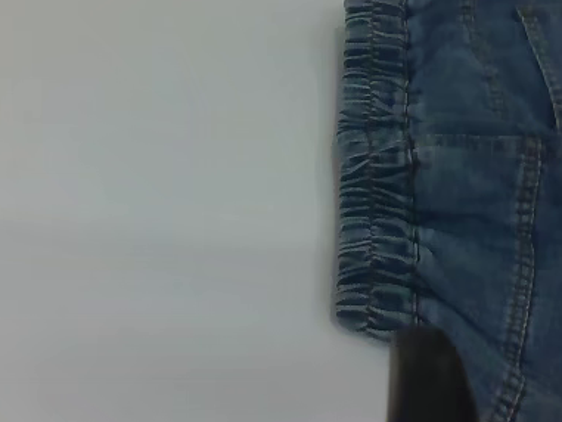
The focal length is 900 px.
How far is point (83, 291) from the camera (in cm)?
48.6
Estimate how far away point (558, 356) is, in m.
0.471
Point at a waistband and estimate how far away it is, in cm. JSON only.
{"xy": [373, 167], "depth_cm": 52.0}
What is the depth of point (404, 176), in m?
0.516
